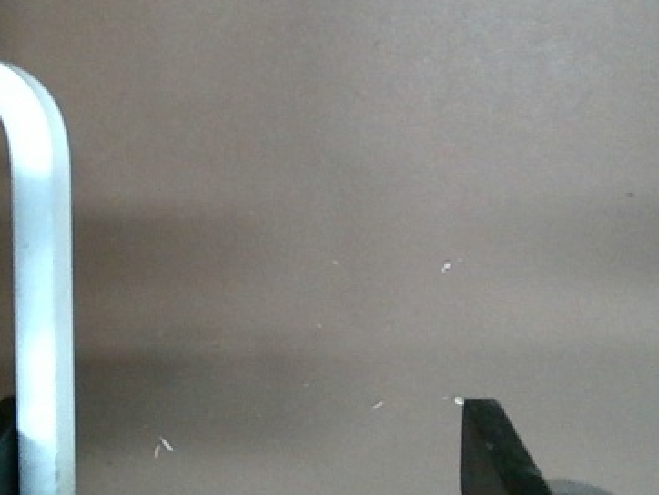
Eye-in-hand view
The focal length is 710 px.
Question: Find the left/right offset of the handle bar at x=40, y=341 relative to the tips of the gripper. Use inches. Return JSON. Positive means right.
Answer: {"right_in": -1.5}

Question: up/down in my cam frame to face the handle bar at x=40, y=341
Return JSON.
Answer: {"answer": "up"}

